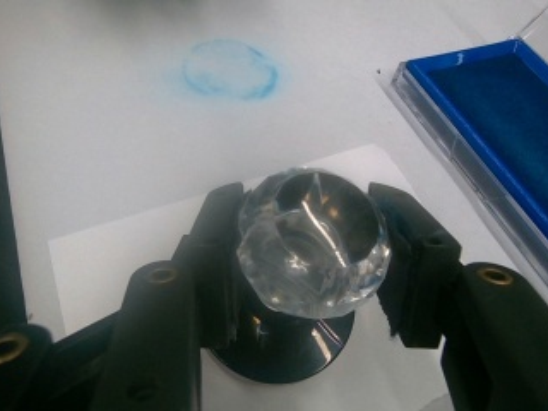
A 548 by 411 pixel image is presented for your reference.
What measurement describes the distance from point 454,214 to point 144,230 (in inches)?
5.22

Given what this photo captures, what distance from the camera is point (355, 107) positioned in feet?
0.631

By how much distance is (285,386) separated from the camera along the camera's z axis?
108 millimetres

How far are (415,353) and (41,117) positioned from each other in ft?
0.589

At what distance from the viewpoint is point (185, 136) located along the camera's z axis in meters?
0.167

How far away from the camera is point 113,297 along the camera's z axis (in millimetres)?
128

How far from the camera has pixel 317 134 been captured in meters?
0.179

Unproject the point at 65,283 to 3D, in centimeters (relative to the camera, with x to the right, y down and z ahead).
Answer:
(-7.2, 2.7, 12.8)

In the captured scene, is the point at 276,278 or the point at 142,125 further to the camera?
the point at 142,125

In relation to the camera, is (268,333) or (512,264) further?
(512,264)

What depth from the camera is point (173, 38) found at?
199 mm

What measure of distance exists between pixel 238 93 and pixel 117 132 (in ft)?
0.199

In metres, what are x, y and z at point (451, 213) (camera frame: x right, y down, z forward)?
(0.080, 0.003, 0.166)

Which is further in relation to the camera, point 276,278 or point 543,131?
point 543,131

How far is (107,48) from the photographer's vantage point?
188 mm

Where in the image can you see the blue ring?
(230, 71)

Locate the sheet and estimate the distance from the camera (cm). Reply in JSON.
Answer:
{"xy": [125, 249], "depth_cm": 13.7}

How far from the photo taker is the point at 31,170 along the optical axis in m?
0.148

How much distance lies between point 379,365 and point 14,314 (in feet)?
0.433
